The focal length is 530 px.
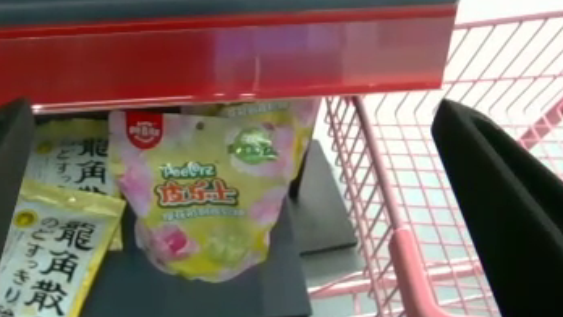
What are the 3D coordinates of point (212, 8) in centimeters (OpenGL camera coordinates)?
(-3.1, 6.6, -22.9)

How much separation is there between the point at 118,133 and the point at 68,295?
0.182 m

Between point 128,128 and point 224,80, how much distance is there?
0.820 feet

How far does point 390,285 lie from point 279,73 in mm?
273

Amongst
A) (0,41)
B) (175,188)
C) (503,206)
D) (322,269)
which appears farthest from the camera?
(322,269)

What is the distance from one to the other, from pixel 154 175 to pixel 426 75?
0.291 meters

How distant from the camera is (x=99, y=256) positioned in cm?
54.7

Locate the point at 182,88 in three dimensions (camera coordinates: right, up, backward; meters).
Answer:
(-0.046, 0.032, -0.239)

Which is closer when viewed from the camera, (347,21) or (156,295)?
(347,21)

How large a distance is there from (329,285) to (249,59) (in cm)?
91.4

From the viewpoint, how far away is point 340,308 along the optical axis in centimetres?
112.3

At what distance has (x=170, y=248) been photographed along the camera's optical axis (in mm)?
534

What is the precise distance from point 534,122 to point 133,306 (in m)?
0.599

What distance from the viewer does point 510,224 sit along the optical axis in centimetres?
10.2

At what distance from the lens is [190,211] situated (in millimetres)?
505

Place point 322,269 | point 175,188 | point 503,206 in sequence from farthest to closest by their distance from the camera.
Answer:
point 322,269, point 175,188, point 503,206

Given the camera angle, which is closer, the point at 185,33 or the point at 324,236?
the point at 185,33

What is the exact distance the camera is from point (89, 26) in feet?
0.715

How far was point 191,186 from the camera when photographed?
0.490 meters

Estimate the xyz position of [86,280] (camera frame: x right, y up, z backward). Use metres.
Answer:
(-0.202, -0.127, -0.528)

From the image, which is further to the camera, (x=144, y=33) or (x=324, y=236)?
(x=324, y=236)

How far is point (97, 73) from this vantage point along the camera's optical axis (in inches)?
8.93

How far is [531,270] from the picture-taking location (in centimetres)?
9.6
